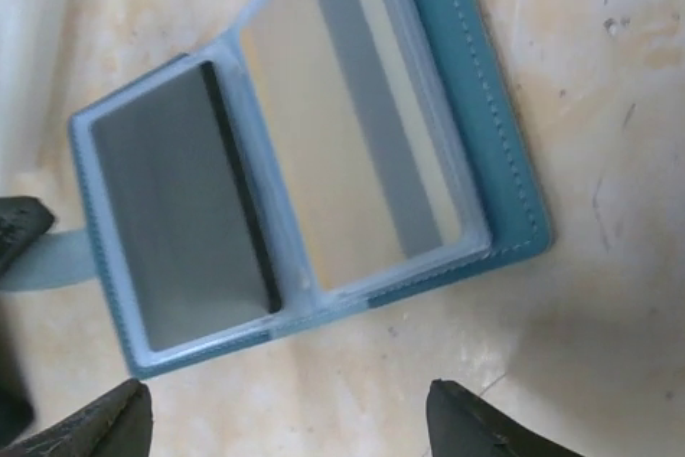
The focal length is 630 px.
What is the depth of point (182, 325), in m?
0.209
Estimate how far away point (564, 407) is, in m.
0.147
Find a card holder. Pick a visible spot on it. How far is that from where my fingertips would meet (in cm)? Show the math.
Where the fingertips would meet: at (292, 390), depth: about 14.9 cm
Card holder: at (293, 183), depth: about 18.6 cm
Forward = object depth - fingertip depth = 18.6 - 14.9 = 3.7 cm
Right of the fingertips: about -0.1 cm
Down from the fingertips: about -5.6 cm
Distance = sqrt(forward^2 + right^2 + down^2) = sqrt(3.7^2 + (-0.1)^2 + (-5.6)^2) = 6.7 cm
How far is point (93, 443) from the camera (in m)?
0.106
